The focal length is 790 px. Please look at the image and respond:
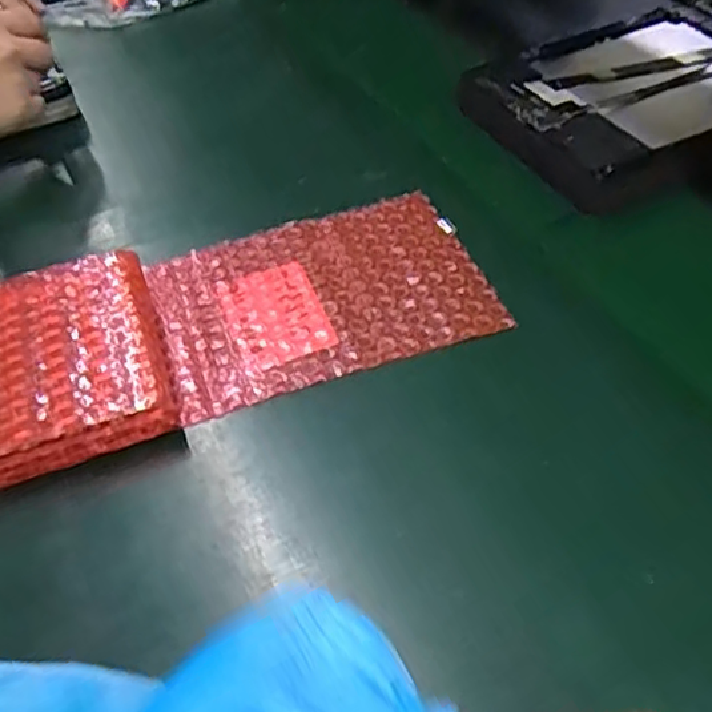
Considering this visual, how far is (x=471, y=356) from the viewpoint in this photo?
40.0 cm

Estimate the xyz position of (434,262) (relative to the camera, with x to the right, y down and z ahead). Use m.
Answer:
(0.044, -0.053, 0.448)

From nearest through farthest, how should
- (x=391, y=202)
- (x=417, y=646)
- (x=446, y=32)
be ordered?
(x=417, y=646) < (x=391, y=202) < (x=446, y=32)

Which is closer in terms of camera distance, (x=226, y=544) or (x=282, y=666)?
(x=282, y=666)

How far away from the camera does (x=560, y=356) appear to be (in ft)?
1.321

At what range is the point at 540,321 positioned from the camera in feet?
1.364

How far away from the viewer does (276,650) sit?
0.691 ft

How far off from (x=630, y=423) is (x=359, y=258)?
0.565 ft

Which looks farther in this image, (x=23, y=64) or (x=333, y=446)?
(x=23, y=64)

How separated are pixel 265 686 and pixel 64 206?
1.470 feet

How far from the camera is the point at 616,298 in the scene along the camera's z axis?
0.433 m

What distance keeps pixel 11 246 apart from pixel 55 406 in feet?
0.660

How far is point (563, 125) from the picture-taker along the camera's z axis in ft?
1.678

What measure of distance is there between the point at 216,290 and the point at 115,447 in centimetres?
11.5

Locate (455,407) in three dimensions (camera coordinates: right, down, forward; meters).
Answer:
(0.047, 0.024, 0.378)

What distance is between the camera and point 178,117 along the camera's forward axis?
24.60 inches

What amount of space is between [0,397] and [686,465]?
1.060ft

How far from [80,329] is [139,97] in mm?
318

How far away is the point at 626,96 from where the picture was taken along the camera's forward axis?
530mm

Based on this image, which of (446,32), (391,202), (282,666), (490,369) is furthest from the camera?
(446,32)

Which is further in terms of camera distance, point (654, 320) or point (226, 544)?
point (654, 320)

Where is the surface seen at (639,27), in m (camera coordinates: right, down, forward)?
(0.220, -0.256, 0.615)

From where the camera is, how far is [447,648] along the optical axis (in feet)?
1.010
